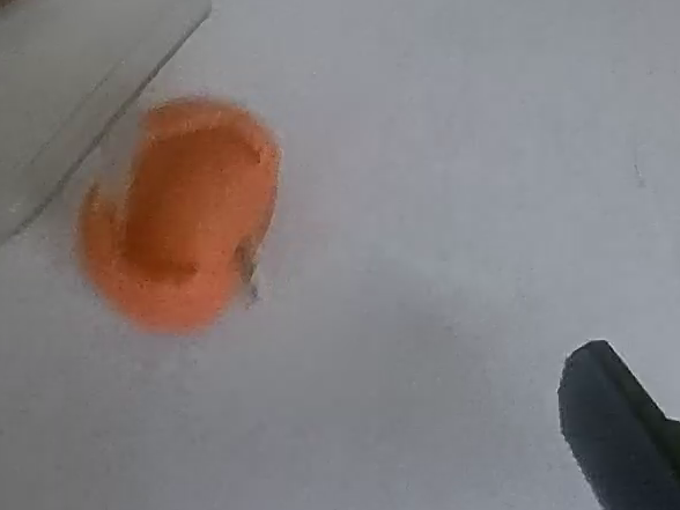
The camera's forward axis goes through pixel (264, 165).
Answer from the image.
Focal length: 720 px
1. Give the position of the orange peel in the camera frame (x right, y down, z forward), in cm.
[-1.6, 1.2, 13.5]
